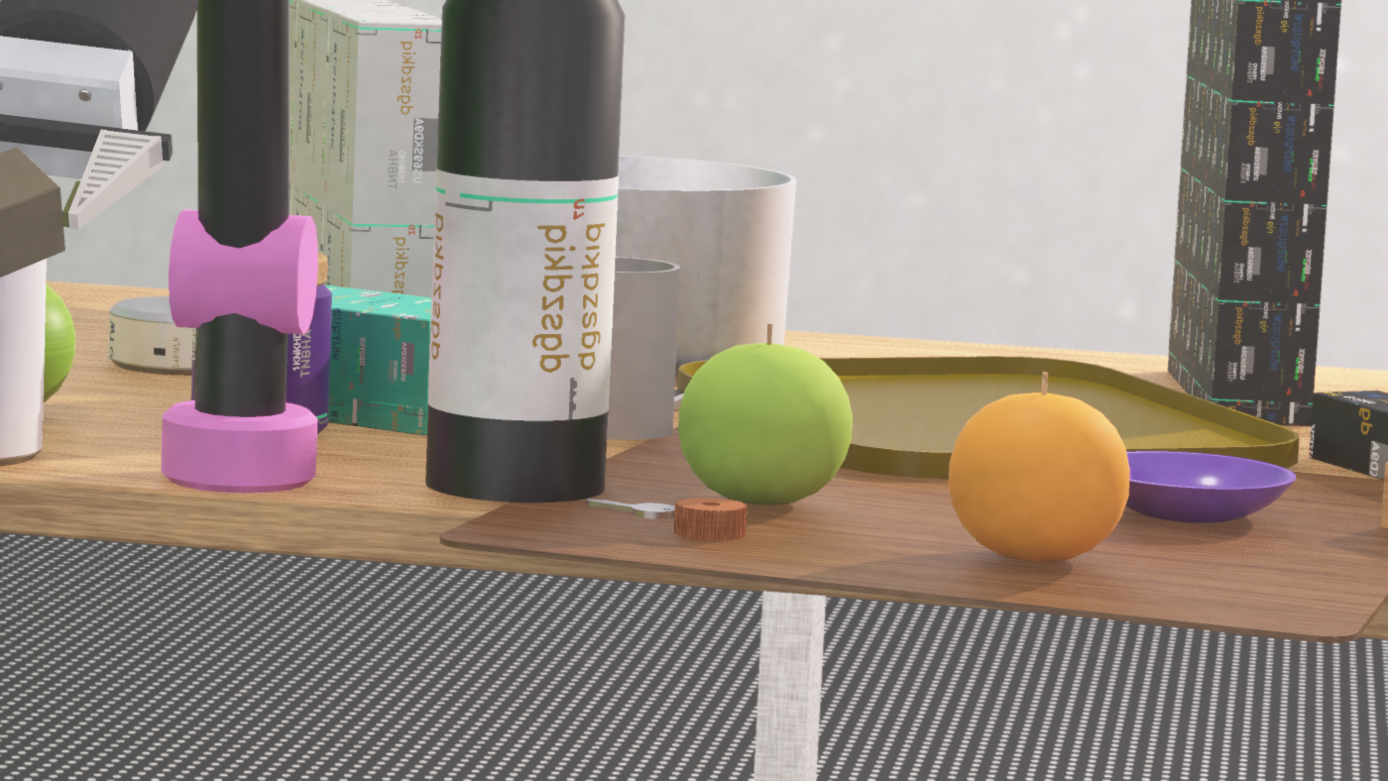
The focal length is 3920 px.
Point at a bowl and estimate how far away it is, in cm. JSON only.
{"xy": [1202, 486], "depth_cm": 196.6}
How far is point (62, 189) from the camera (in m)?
5.86
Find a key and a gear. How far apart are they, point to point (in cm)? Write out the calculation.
Key: pixel (636, 508), depth: about 186.0 cm
Gear: pixel (710, 518), depth: about 180.7 cm
Offset across the image: about 3.5 cm
Depth offset = 186.0 - 180.7 = 5.3 cm
Distance = sqrt(offset across the image^2 + depth offset^2) = sqrt(3.5^2 + 5.3^2) = 6.4 cm
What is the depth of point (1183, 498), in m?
1.88
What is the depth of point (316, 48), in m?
2.35
